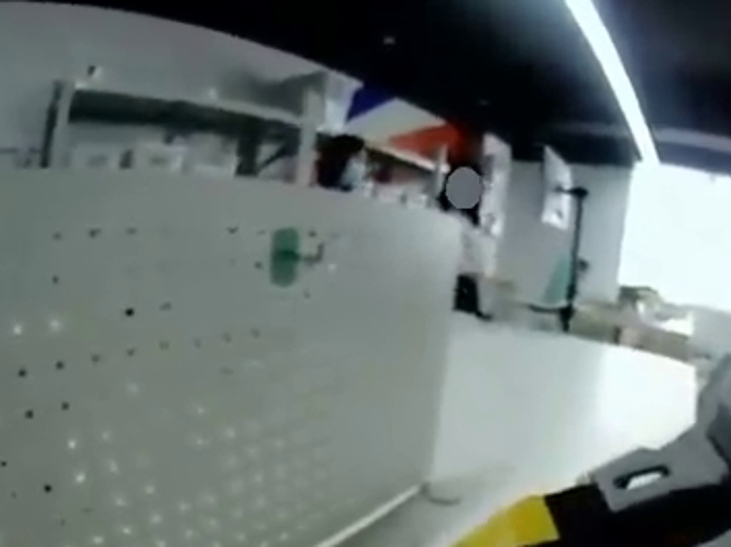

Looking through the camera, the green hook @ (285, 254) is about 34 centimetres away.
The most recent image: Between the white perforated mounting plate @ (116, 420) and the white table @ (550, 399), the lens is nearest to the white perforated mounting plate.
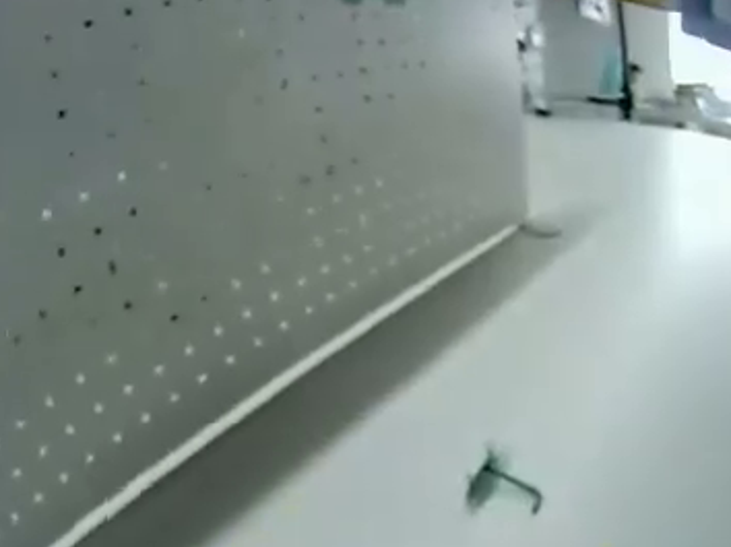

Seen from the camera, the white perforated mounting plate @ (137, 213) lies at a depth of 25 centimetres.
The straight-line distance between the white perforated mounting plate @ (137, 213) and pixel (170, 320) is 8 centimetres.
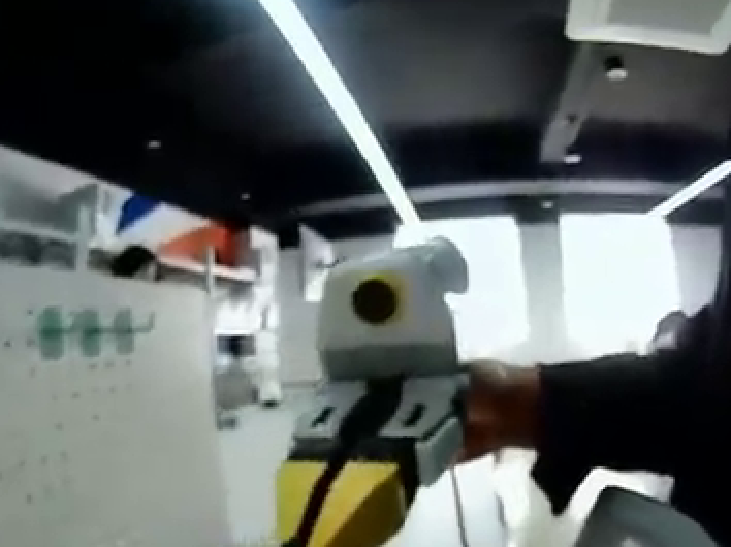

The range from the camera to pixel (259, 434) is 138 centimetres.
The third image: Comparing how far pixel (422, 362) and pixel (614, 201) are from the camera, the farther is pixel (614, 201).
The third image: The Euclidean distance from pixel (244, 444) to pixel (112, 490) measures 92 centimetres.
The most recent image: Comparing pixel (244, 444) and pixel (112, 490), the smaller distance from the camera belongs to pixel (112, 490).
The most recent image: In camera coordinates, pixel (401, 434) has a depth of 17 centimetres.
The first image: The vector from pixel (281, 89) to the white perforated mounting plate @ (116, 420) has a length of 318 centimetres.
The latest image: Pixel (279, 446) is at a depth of 118 centimetres.
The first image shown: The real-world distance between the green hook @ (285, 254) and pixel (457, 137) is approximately 472 centimetres.
